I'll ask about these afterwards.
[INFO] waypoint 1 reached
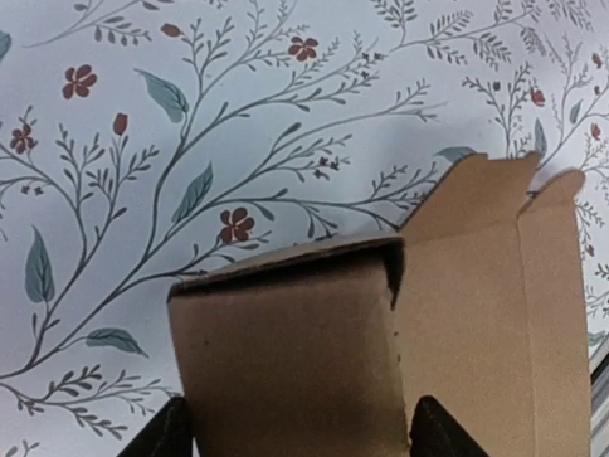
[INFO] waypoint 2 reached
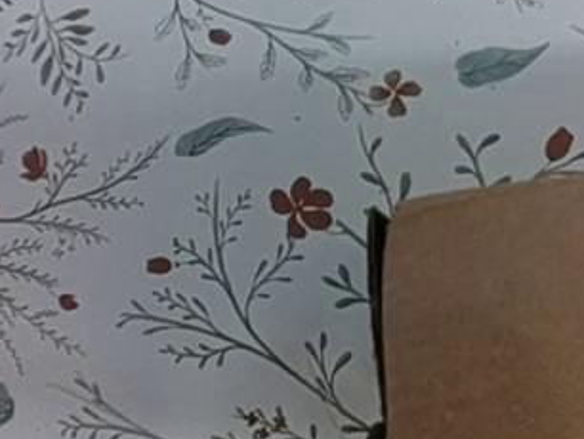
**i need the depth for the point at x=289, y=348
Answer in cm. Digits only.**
19.9

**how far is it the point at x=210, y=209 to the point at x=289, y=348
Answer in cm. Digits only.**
5.0

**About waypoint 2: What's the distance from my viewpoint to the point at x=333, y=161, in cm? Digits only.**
20.2

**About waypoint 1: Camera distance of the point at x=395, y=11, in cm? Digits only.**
20.1

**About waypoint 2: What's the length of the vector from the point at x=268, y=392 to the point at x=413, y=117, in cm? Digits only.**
9.7

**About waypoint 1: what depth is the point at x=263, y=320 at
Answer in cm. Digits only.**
8.5

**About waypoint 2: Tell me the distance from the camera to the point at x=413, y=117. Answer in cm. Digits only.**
19.8

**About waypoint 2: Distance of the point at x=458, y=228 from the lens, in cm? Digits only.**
10.2

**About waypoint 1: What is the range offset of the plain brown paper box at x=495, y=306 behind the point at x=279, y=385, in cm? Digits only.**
11.4

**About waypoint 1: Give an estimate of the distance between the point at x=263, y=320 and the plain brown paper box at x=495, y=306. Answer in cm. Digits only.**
15.6

